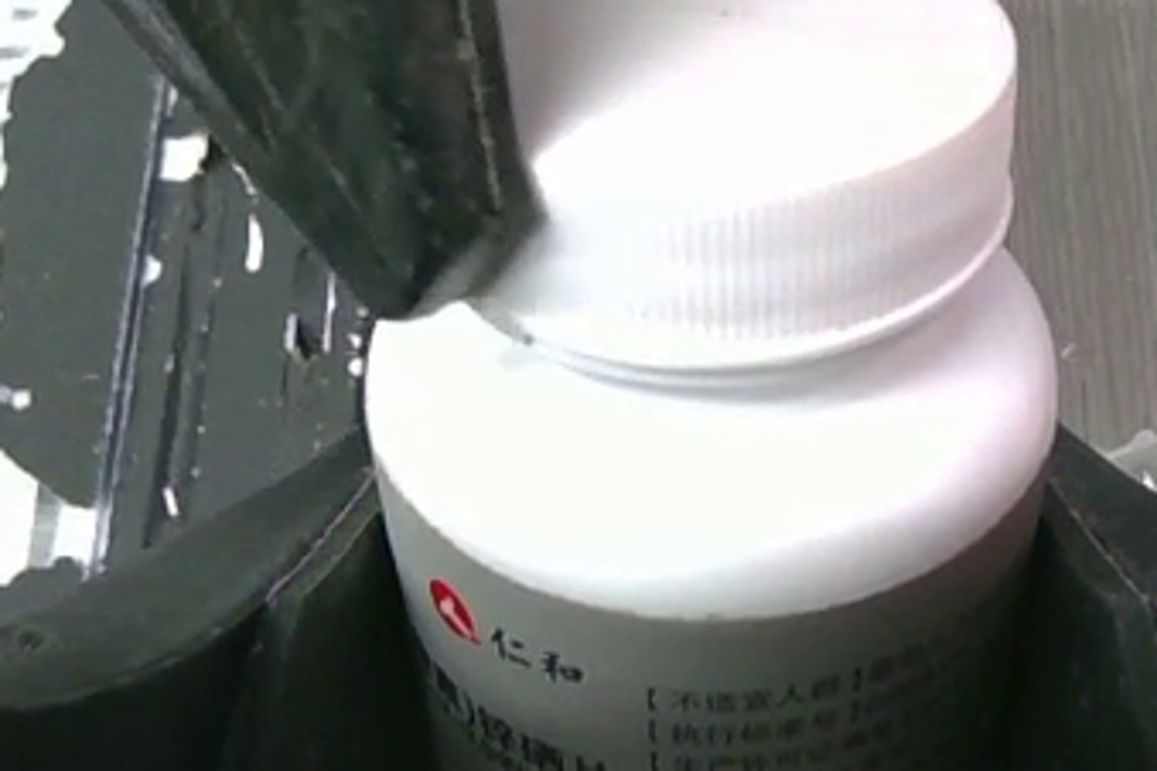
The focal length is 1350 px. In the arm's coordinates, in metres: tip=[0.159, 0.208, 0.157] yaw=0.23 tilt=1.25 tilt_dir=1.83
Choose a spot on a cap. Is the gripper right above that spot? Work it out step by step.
Cap: at (759, 104)
Going straight down, the gripper lands at: (716, 400)
Error right in the image ≈ 0.011 m
Error up in the image ≈ -0.001 m
Image right, in the arm's axes = (cos(yaw), sin(yaw)) = (cos(0.23), sin(0.23)) = (0.974, 0.228)
Image up, in the arm's axes = (-sin(yaw), cos(yaw)) = (-0.228, 0.974)
Move = error right × image right + error up × image up = 0.011 × (0.974, 0.228) + (-0.001) × (-0.228, 0.974) = (0.011, 0.002) m
Target = tip + move = (0.159, 0.208) + (0.011, 0.002) = (0.170, 0.210) m
Length of the move = √(0.011² + 0.002²) = 0.011 m
Lined up (within 0.02 m)? 0.011 < 0.02, so yes
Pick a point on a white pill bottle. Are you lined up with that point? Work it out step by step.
White pill bottle: at (711, 465)
Going straight down, the gripper lands at: (716, 400)
Error right in the image ≈ 0.008 m
Error up in the image ≈ -0.020 m
Image right, in the arm's axes = (cos(yaw), sin(yaw)) = (cos(0.23), sin(0.23)) = (0.974, 0.228)
Image up, in the arm's axes = (-sin(yaw), cos(yaw)) = (-0.228, 0.974)
Move = error right × image right + error up × image up = 0.008 × (0.974, 0.228) + (-0.020) × (-0.228, 0.974) = (0.012, -0.018) m
Target = tip + move = (0.159, 0.208) + (0.012, -0.018) = (0.171, 0.190) m
Length of the move = √(0.012² + (-0.018)²) = 0.022 m
Lined up (within 0.02 m)? 0.022 ≥ 0.02, so no
